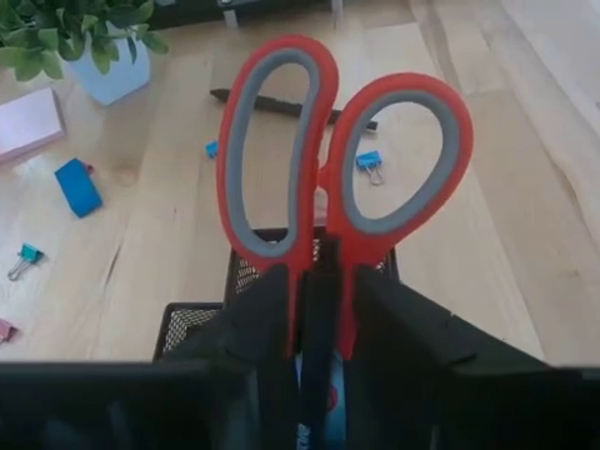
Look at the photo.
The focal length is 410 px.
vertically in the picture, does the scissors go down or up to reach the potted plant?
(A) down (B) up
(B) up
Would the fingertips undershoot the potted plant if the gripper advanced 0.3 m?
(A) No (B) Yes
(A) No
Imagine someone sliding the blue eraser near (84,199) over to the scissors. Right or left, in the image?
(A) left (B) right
(B) right
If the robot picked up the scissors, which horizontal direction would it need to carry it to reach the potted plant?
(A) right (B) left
(B) left
